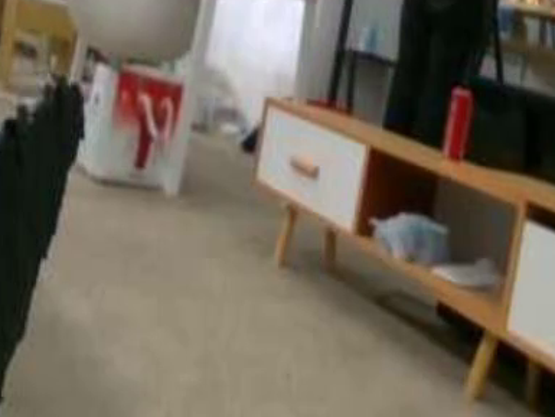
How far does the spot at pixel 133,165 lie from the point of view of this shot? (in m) 2.50 metres
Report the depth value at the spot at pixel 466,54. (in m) 2.41 metres
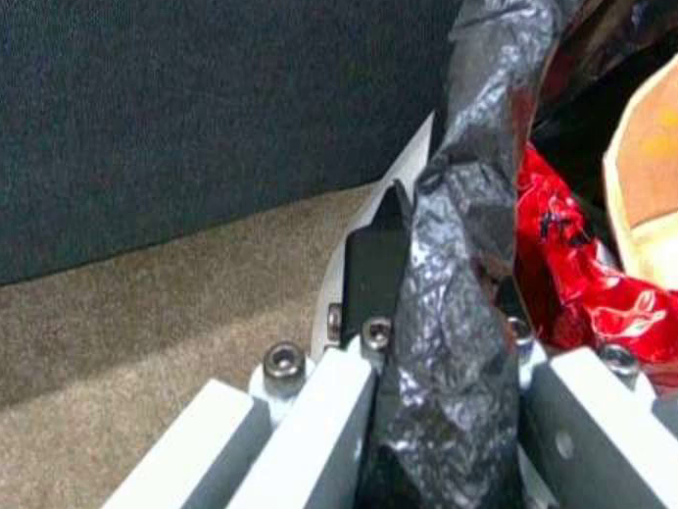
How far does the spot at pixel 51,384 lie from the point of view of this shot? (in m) 0.38 metres
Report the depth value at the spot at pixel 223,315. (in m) 0.44 metres
